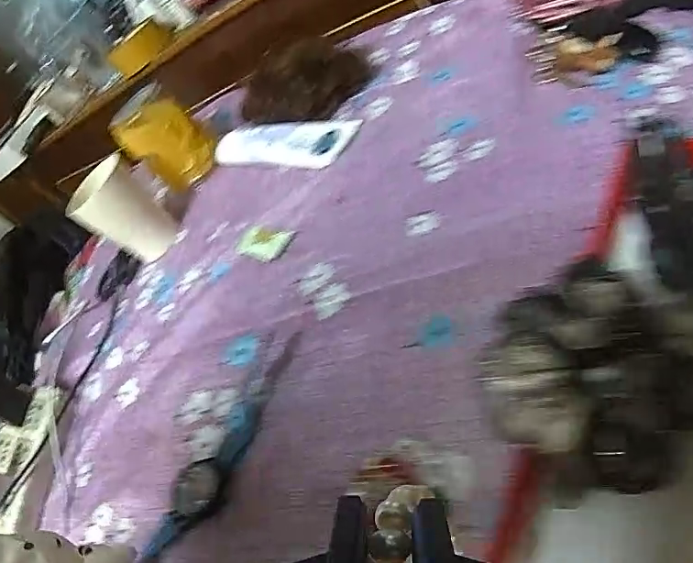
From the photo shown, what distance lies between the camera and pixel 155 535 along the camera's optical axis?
342 millimetres

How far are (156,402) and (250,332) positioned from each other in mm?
101

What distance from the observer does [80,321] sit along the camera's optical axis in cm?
59.4

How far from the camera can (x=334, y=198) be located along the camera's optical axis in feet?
1.473

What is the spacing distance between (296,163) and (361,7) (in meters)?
0.361

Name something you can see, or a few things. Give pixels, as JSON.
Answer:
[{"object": "pearl bracelet", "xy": [392, 562]}]

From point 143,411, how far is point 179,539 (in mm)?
129

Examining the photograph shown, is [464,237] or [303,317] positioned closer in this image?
[464,237]

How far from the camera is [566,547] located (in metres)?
0.205

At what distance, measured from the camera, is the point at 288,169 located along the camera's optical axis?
0.516 metres

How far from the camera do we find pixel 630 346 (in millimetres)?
191

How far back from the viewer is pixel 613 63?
36.3 centimetres

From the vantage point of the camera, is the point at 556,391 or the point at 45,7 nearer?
the point at 556,391

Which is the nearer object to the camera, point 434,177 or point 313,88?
point 434,177

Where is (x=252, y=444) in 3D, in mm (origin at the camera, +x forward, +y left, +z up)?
(343, 61, -102)

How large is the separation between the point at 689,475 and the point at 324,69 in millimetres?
460

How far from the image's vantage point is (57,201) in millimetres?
1345

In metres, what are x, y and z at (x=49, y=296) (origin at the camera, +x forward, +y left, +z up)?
(1.207, 0.706, -0.014)
